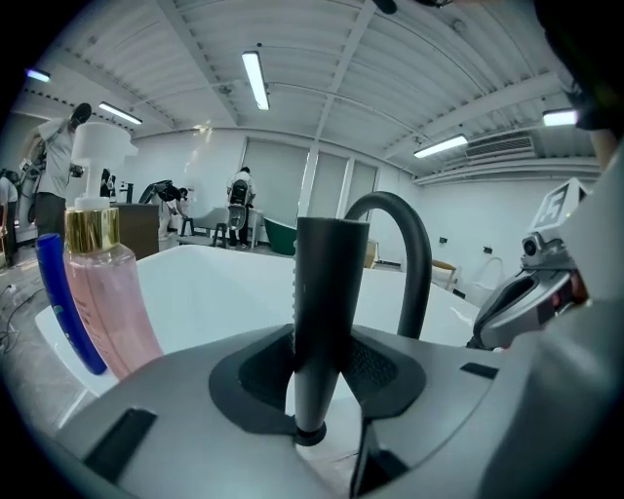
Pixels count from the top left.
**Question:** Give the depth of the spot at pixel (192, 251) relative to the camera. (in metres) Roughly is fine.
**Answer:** 0.62 metres.

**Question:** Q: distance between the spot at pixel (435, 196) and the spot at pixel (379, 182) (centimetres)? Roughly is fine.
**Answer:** 164 centimetres.

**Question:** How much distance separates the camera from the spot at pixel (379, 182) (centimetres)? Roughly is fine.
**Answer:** 358 centimetres.

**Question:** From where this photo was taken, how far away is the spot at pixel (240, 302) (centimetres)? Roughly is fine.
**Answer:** 69 centimetres.

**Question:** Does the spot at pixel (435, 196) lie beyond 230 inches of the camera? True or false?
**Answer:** False.

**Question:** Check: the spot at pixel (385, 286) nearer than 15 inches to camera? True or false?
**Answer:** False.

